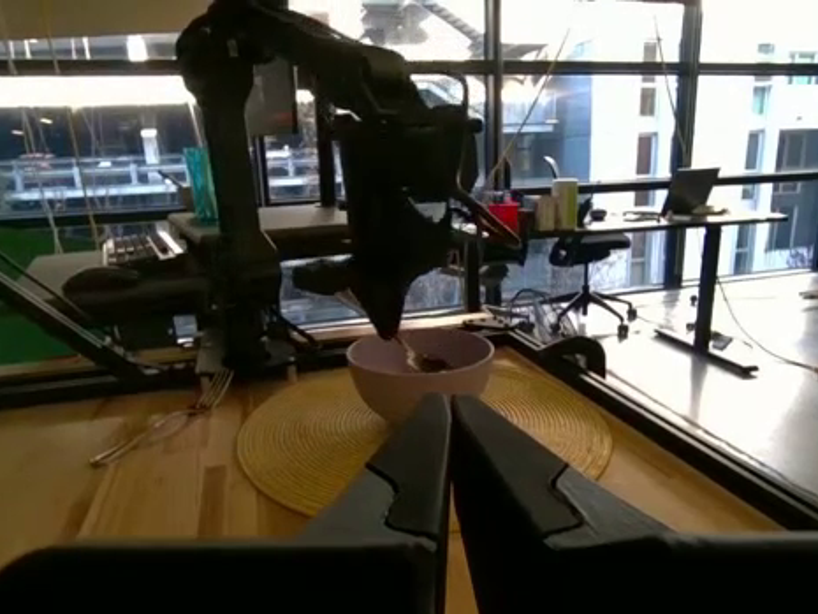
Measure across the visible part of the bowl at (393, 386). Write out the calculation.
True size ~ 13.3 cm
Opposite edges: (354, 383), (492, 365)
Apparent size = sqrt((492 - 354)**2 + (383 - 365)**2) = 139 px
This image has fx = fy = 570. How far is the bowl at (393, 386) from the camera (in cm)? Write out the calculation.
Distance = focal length * true size / apparent size = 570 * 13.3 / 139 = 54.5 cm
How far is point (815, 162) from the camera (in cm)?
431.7
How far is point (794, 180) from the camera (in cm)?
428.4
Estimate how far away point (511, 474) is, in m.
0.072
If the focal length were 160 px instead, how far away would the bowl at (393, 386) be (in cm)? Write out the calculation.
Distance = focal length * true size / apparent size = 160 * 13.3 / 139 = 15.3 cm
